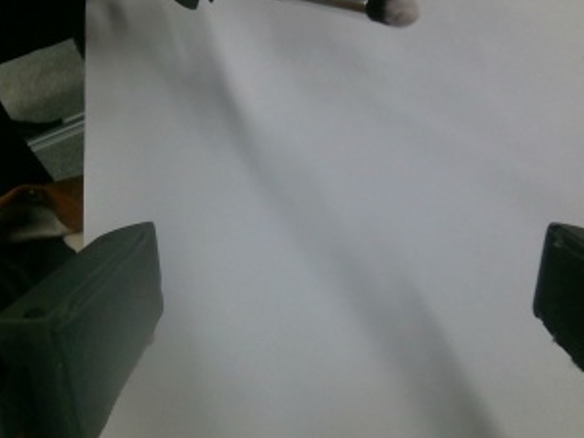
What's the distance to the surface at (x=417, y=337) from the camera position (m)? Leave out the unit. 0.16
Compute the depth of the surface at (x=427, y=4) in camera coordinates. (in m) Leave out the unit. 0.26
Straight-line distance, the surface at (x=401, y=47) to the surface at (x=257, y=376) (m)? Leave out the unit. 0.19
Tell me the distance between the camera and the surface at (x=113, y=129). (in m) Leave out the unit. 0.26
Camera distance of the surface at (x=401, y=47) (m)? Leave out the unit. 0.24
